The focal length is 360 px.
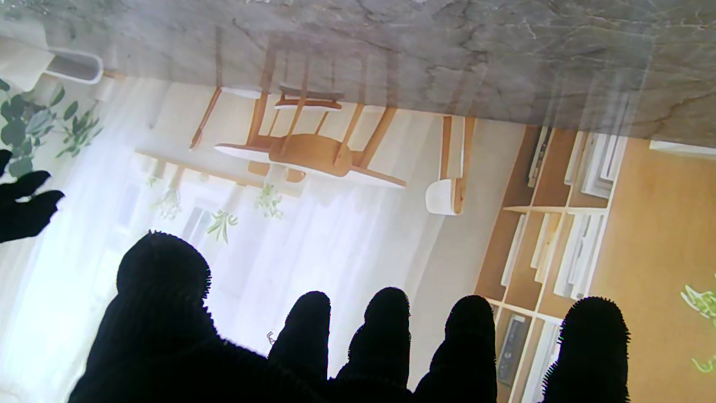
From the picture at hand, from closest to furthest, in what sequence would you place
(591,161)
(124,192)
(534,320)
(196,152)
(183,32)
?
(534,320)
(591,161)
(183,32)
(196,152)
(124,192)

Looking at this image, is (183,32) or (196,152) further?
(196,152)

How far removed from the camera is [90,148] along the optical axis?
2.960ft

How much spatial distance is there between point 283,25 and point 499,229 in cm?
31.9

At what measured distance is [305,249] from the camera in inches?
20.67

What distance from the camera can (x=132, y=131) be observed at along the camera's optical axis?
843mm

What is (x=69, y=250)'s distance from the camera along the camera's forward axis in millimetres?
830

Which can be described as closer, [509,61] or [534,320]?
[509,61]

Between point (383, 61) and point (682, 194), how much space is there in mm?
342

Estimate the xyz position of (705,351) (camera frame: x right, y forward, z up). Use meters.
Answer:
(0.334, 0.317, -0.144)

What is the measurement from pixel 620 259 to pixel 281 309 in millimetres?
430

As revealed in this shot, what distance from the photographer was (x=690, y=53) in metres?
0.21

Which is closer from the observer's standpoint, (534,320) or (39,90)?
(534,320)

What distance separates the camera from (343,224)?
511 millimetres

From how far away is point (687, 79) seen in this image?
0.24 meters

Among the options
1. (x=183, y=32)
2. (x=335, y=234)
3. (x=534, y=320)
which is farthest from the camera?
(x=335, y=234)

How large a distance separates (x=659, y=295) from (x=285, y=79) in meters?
0.53

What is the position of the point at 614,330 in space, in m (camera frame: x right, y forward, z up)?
(0.082, 0.108, -0.041)

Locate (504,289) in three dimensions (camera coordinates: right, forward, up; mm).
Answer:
(169, 397, -101)

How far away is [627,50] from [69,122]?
3.977 feet

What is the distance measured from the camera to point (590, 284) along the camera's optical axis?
1.203ft

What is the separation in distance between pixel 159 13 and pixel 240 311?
0.40 m

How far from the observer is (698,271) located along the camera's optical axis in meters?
0.34
